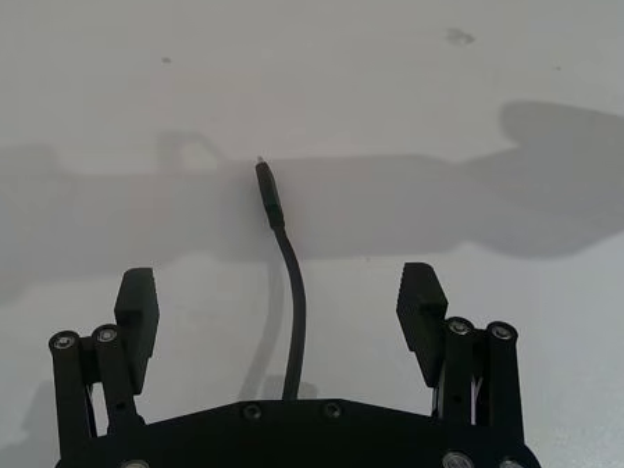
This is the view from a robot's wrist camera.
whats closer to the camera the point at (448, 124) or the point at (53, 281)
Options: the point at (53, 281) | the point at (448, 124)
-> the point at (53, 281)
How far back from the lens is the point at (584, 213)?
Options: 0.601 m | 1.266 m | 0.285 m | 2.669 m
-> 0.285 m
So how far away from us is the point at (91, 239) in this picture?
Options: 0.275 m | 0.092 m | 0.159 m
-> 0.275 m
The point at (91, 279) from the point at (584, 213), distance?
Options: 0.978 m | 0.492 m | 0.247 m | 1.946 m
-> 0.247 m
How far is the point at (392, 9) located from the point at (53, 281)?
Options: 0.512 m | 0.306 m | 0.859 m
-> 0.306 m
